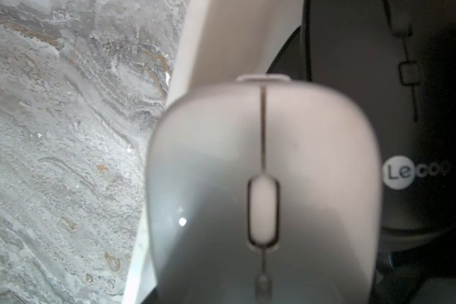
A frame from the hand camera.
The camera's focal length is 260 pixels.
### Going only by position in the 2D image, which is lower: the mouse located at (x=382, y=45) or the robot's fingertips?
The robot's fingertips are lower in the 2D image.

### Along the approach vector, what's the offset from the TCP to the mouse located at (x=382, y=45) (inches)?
Still 0.7 inches.

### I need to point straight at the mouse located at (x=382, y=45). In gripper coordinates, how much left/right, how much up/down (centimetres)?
Go 3.5 centimetres right and 7.6 centimetres up.

